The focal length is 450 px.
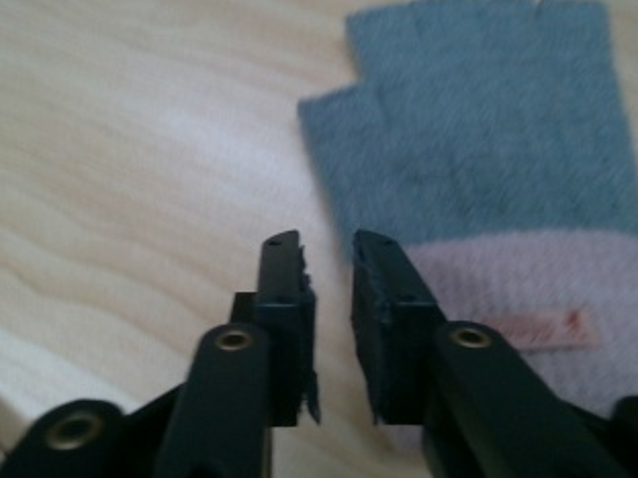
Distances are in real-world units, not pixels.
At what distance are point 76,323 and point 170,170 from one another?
63 millimetres

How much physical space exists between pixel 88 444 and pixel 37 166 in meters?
0.15

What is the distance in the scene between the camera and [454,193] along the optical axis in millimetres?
150

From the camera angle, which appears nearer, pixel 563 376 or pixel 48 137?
pixel 563 376

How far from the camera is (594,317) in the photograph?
0.432 ft

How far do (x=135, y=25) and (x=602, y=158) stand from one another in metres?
0.19

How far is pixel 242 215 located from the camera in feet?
0.51

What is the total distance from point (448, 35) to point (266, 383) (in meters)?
0.16

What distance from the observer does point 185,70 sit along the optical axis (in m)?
0.18

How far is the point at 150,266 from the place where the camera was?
149 millimetres

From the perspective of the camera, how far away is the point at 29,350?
0.14m

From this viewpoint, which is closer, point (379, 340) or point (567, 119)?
point (379, 340)

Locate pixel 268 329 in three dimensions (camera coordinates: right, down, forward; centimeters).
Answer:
(-0.9, 1.5, 7.5)

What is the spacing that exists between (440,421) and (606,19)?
0.17 meters

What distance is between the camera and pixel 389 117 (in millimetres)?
161

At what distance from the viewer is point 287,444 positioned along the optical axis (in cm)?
12.8

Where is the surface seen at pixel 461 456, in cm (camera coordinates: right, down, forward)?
(2.0, 3.1, 6.6)

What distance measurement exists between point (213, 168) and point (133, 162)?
0.03m

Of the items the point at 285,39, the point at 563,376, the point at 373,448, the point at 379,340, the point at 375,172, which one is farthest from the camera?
the point at 285,39

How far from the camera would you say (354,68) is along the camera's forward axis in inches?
6.81

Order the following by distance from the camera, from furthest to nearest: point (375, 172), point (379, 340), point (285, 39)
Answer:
point (285, 39) > point (375, 172) > point (379, 340)

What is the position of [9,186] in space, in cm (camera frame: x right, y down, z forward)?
(-12.0, -2.0, 16.4)
